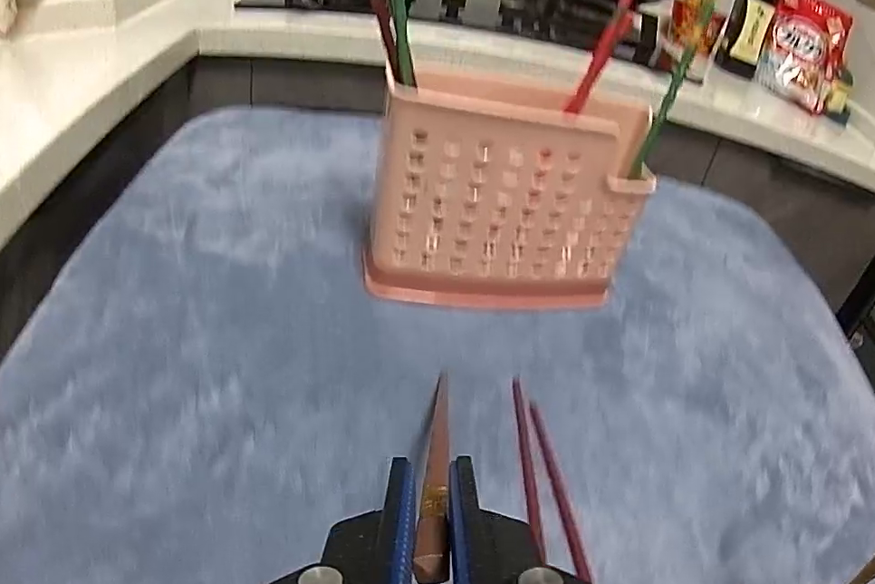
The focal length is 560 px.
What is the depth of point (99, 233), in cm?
38.0
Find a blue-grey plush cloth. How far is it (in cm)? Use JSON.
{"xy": [205, 395], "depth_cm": 29.5}
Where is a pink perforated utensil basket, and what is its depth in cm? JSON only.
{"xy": [507, 199], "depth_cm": 33.5}
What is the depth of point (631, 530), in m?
0.280
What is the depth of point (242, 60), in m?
0.671
